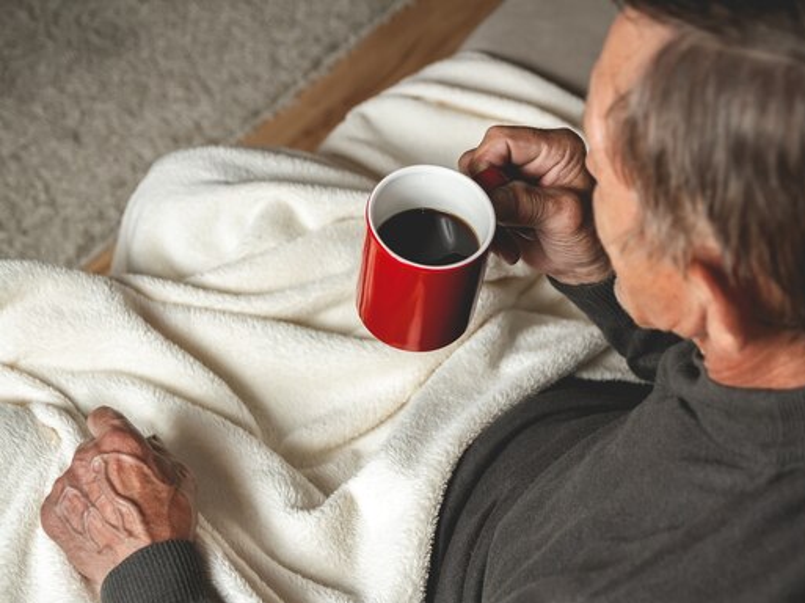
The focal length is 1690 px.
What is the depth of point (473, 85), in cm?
131.7
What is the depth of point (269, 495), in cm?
108.2
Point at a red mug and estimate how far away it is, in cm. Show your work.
Location: (413, 283)
Opposite edges: (400, 349), (446, 168)
Size in the image = √((446 − 400)² + (349 − 168)²) = 187 px
Physical size ≈ 11.3 cm
Depth = focal length × physical size / size in the image = 1690 × 11.3 / 187 = 102.1 cm
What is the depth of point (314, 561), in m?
1.085
